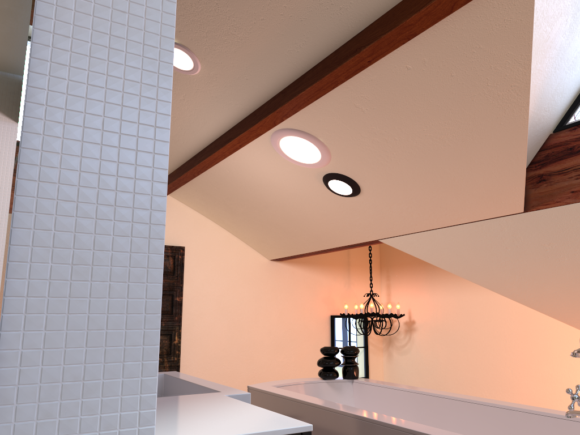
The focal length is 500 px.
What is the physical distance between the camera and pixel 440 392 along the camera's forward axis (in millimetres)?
2642

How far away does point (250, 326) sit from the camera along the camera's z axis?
4468 mm

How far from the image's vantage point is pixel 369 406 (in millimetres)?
3035

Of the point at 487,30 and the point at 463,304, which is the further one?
the point at 463,304

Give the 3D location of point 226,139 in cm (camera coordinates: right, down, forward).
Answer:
(-37, -58, 295)

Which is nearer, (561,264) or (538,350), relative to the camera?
(561,264)

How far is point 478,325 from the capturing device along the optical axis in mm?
4228

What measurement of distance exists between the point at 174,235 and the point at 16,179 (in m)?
3.74

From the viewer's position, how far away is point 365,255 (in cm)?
527

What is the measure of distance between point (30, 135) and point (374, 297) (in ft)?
16.1

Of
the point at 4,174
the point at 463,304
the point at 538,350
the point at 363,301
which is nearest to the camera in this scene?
the point at 4,174

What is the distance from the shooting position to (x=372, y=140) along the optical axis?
2499mm

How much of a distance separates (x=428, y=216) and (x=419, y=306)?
2145mm

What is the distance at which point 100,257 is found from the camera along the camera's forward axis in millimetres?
569

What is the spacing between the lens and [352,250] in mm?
5188

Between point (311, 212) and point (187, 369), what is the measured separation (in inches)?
68.4

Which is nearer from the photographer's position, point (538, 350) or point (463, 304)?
point (538, 350)

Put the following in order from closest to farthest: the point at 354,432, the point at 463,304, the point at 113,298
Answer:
1. the point at 113,298
2. the point at 354,432
3. the point at 463,304

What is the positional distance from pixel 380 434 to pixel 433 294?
2.92 metres

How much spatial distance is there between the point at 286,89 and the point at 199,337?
2504 millimetres

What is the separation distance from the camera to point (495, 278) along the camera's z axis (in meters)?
2.84

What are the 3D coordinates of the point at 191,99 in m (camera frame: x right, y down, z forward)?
(-0.55, -0.77, 2.78)

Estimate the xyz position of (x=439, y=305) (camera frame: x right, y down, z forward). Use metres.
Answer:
(1.37, 0.62, 4.61)
